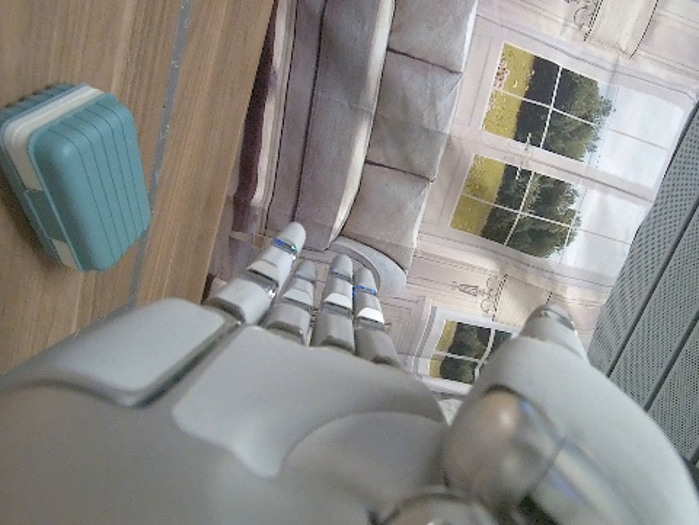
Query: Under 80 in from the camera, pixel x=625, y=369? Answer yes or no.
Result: Yes.
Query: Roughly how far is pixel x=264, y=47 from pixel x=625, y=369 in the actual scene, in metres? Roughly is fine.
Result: 1.60 m.
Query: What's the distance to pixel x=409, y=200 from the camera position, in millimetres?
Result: 684 mm.
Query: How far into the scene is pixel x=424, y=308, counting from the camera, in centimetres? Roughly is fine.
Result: 71 cm.
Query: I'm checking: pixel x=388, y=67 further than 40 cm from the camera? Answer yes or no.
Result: Yes.
